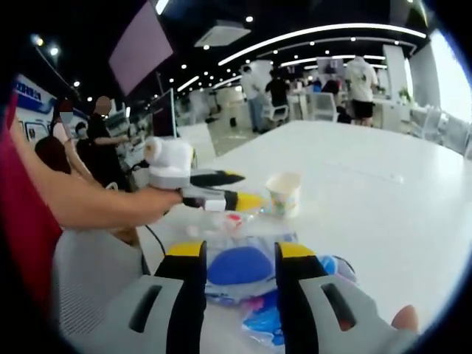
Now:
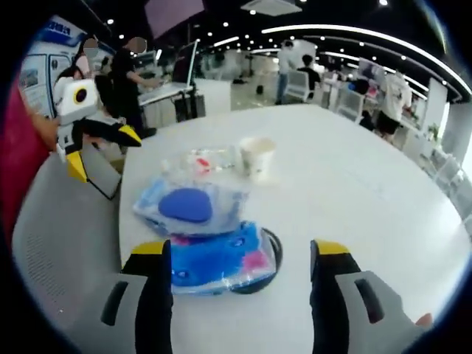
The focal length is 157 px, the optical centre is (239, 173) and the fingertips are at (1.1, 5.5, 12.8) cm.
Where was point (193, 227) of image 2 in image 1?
[258, 286]
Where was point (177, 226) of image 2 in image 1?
[239, 290]
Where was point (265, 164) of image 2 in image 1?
[297, 197]
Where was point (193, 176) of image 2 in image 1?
[228, 234]
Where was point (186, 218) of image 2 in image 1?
[248, 280]
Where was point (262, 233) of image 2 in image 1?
[339, 262]
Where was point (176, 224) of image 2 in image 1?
[238, 289]
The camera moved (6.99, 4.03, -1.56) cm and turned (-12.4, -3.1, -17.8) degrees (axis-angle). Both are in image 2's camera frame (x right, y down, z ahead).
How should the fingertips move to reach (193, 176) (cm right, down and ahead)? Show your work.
Same point in image 1: (228, 234)
Lens distortion: small
Without the rotation = (228, 234) rotated by (12.4, 3.1, 17.8) degrees = (225, 193)
Parallax in x = 225 − 193 = 32 px
Pixels from centre = 225 − 239 = -14 px
Depth = (focal length × move right − pixels from centre × move ahead) / parallax = (157 × 6.99 − (-14) × (-1.56)) / 32 = (1097.43 − 21.84) / 32 = 1075.59 / 32 = 33.6 cm
Right of the camera ≈ -10.0 cm
Down from the camera ≈ 0.6 cm
Offset = (right, down, depth) − fingertips = (-10.0, 0.6, 33.6) − (1.1, 5.5, 12.8) = (-11.1, -4.9, 20.8) cm
Would the fingertips close on that exact spot? no
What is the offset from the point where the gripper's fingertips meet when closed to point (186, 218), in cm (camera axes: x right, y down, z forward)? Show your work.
Same point in image 1: (248, 280)
Lens distortion: large, but it mostly cancels out here
Without the rotation = (248, 280) rotated by (12.4, 3.1, 17.8) degrees = (230, 236)
Parallax in x = 230 − 186 = 44 px
Pixels from centre = 230 − 239 = -9 px
Depth = (focal length × move right − pixels from centre × move ahead) / parallax = (157 × 6.99 − (-9) × (-1.56)) / 44 = (1097.43 − 14.04) / 44 = 1083.39 / 44 = 24.6 cm
Right of the camera ≈ -8.7 cm
Down from the camera ≈ 7.5 cm
Offset = (right, down, depth) − fingertips = (-8.7, 7.5, 24.6) − (1.1, 5.5, 12.8) = (-9.8, 2.0, 11.8) cm
Would the fingertips close on that exact spot? no
